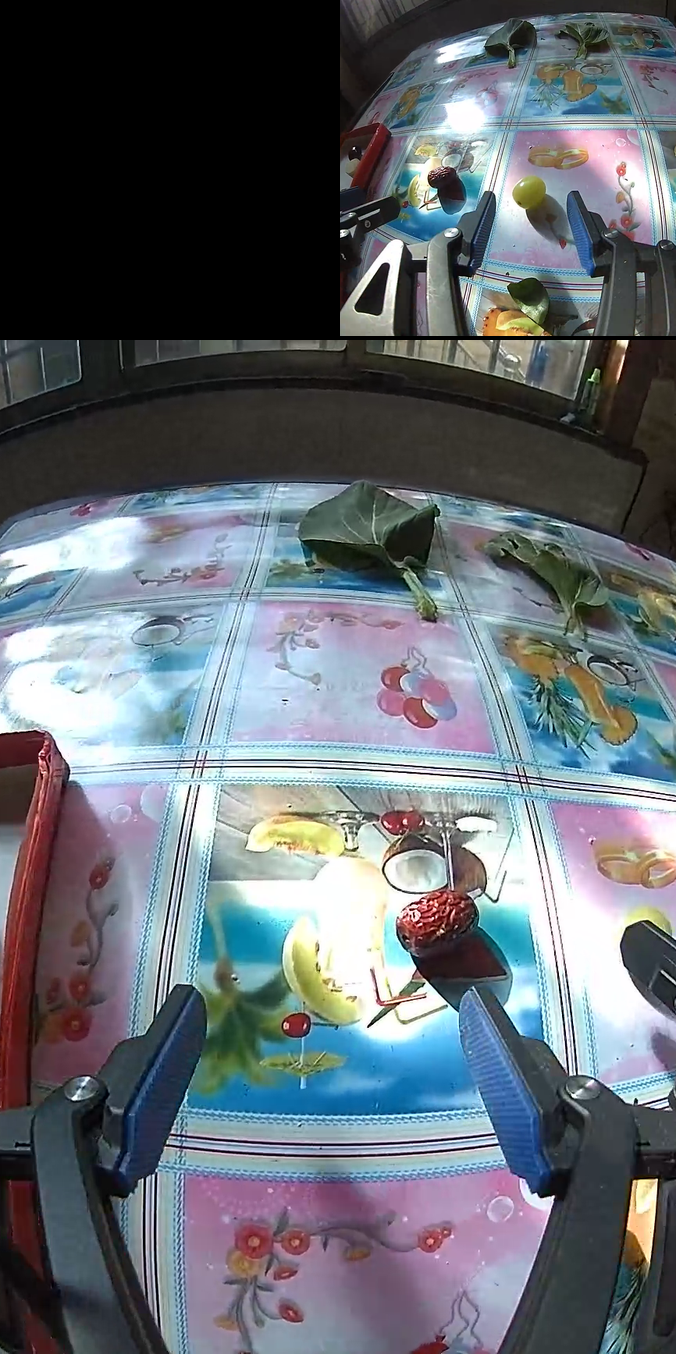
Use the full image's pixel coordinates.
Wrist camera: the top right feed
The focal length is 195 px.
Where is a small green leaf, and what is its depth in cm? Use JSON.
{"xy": [531, 298], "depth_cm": 10.3}
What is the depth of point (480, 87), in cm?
27.2
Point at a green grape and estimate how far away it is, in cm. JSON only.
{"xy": [529, 192], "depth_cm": 13.7}
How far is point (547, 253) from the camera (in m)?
0.12
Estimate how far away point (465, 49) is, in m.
0.40
